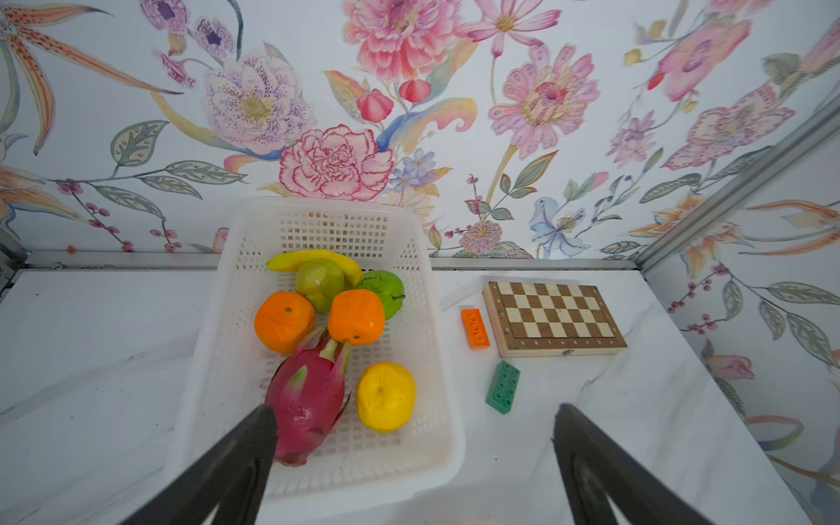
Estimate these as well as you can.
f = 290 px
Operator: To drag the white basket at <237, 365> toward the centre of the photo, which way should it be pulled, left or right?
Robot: Right
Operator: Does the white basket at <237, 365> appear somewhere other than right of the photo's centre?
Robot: Yes
